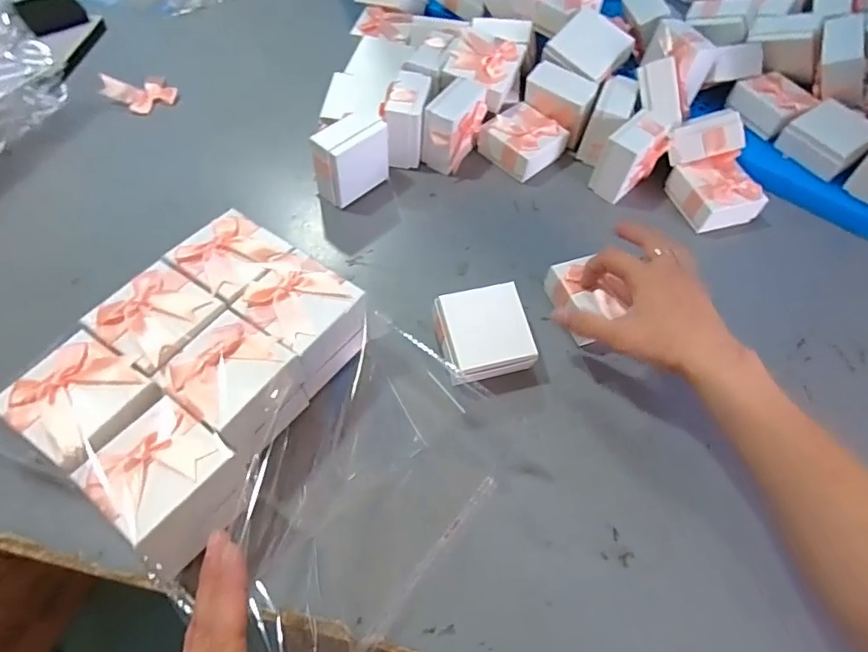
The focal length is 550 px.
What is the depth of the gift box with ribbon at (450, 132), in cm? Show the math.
Edges: (469, 78), (432, 169)
Actual span ~ 10.5 cm
Span in the image = sqrt((469 - 432)**2 + (169 - 78)**2) = 98 px
Depth = focal length * actual span / span in the image = 550 * 10.5 / 98 = 58.9 cm
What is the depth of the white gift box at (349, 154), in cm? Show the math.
Edges: (347, 115), (347, 206)
Actual span ~ 9.1 cm
Span in the image = 206 - 115 = 91 px
Depth = focal length * actual span / span in the image = 550 * 9.1 / 91 = 55.0 cm
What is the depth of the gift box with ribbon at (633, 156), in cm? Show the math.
Edges: (659, 121), (595, 193)
Actual span ~ 10.2 cm
Span in the image = sqrt((659 - 595)**2 + (193 - 121)**2) = 96 px
Depth = focal length * actual span / span in the image = 550 * 10.2 / 96 = 58.4 cm
